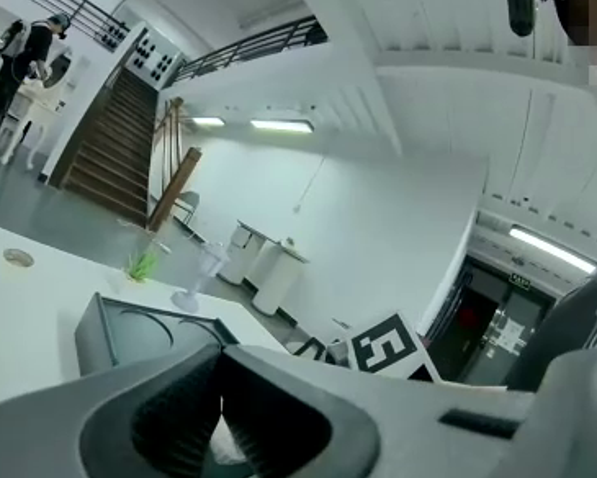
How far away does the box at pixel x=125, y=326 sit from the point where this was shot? Approximately 9.7 in.
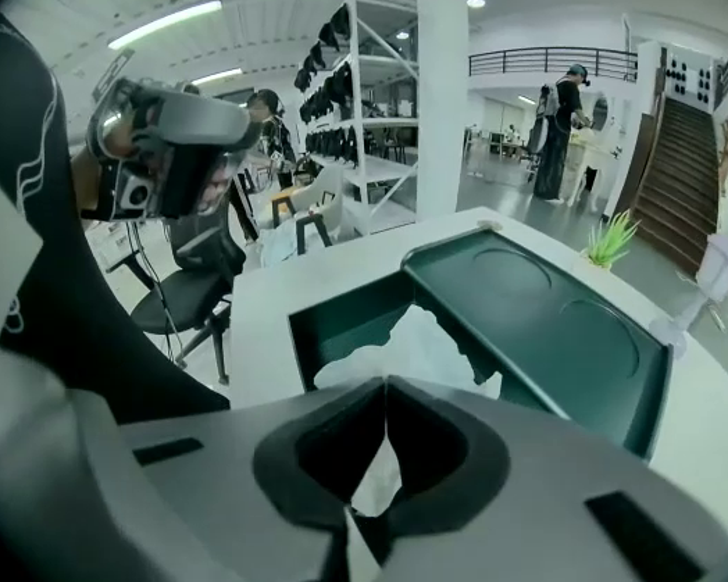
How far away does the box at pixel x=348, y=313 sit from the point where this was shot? Approximately 8.4 in.
